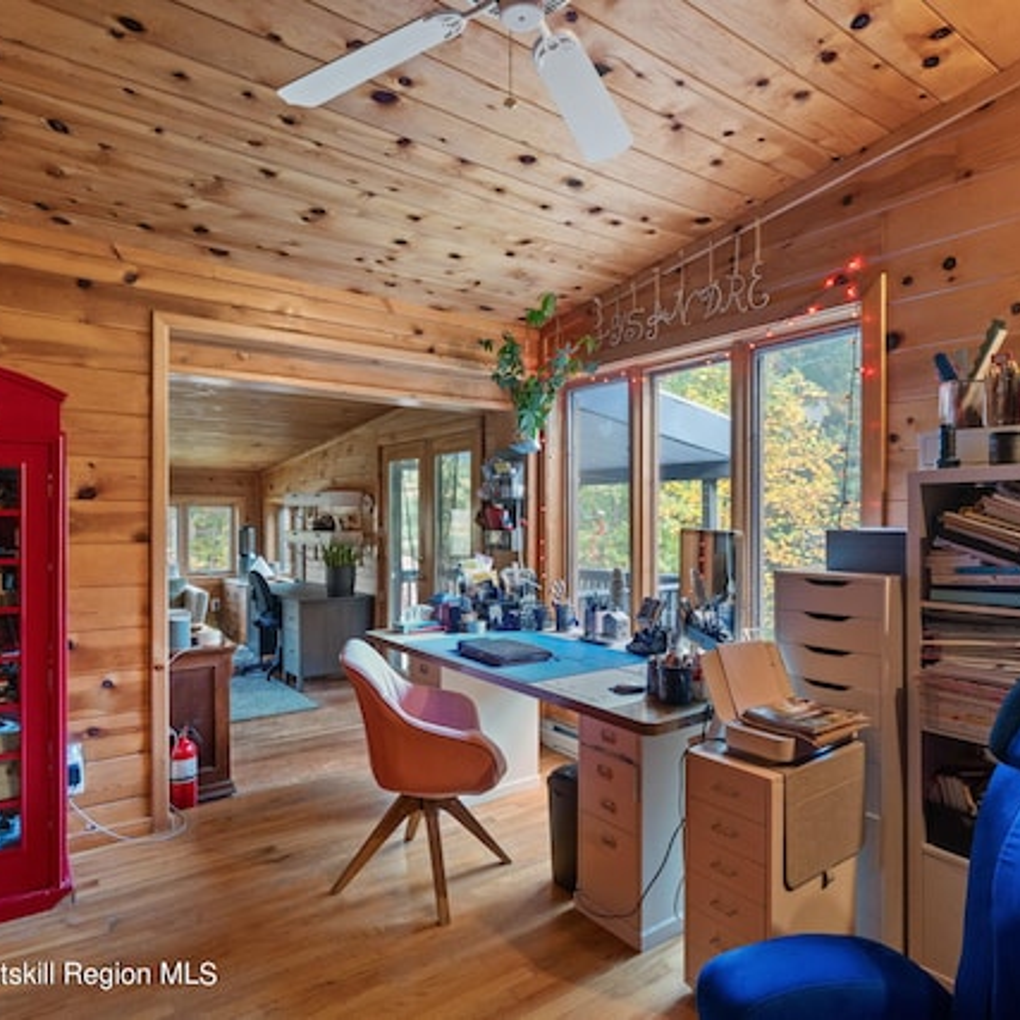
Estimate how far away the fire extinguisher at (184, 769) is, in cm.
325.8
